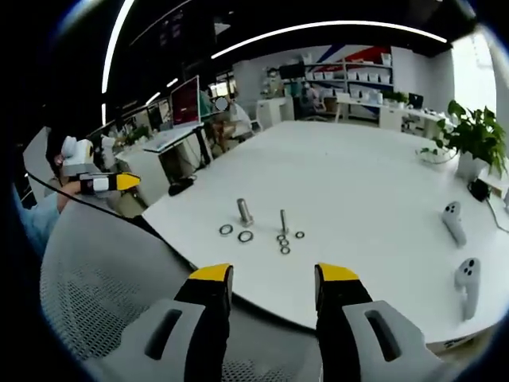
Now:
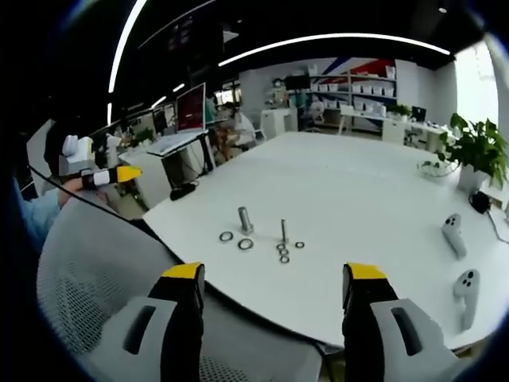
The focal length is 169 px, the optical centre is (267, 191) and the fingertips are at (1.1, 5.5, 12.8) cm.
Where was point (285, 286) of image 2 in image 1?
[286, 277]
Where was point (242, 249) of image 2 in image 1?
[242, 241]
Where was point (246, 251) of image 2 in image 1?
[247, 244]
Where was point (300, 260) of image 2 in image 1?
[300, 250]
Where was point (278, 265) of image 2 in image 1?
[279, 256]
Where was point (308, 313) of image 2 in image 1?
[309, 304]
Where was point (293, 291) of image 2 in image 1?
[294, 282]
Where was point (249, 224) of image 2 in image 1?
[248, 216]
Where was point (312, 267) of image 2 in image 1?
[312, 256]
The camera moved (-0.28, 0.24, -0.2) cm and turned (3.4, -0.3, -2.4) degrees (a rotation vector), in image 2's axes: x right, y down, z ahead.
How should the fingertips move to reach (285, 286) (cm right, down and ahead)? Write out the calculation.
In image 1: (286, 277)
Lens distortion: too large to triangulate
Depth by eye ~ 25.8 cm
Right of the camera ~ 3.1 cm
Down from the camera ~ 16.3 cm
Offset = (right, down, depth) - fingertips = (3.1, 16.3, 25.8) - (1.1, 5.5, 12.8) = (2.0, 10.8, 13.0) cm
Between the fingers? no
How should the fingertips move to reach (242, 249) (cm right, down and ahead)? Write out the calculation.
In image 1: (242, 241)
Lens distortion: small
Without the rotation = (242, 241) rotated by (-3.4, 0.3, 2.4) degrees = (240, 251)
Parallax in x = 240 - 242 = -2 px, too small to triangulate
Depth by eye ~ 34.6 cm
Right of the camera ~ -5.4 cm
Down from the camera ~ 12.4 cm
Offset = (right, down, depth) - fingertips = (-5.4, 12.4, 34.6) - (1.1, 5.5, 12.8) = (-6.5, 6.9, 21.8) cm
Between the fingers? no
